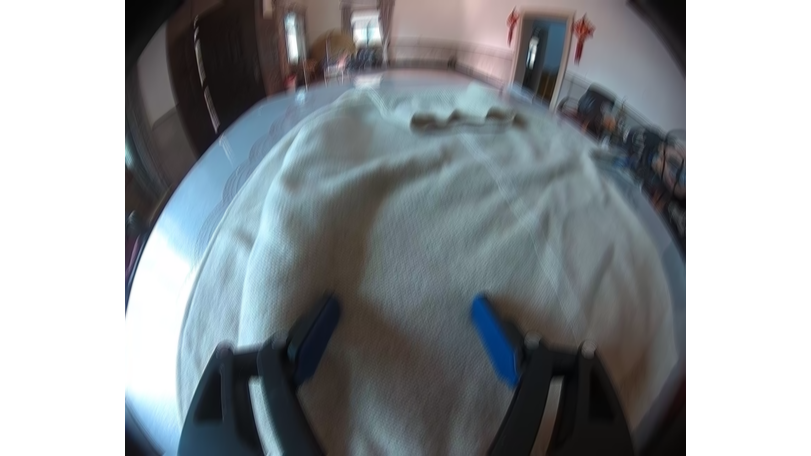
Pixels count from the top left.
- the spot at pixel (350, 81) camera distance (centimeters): 52.9
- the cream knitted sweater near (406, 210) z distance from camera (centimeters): 16.8
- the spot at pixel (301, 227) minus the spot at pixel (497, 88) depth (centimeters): -38.4
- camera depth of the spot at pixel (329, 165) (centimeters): 17.8
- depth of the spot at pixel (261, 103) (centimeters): 49.4
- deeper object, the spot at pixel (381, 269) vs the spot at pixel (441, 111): spot at pixel (441, 111)
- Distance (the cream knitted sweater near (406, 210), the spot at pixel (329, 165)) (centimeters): 8.2
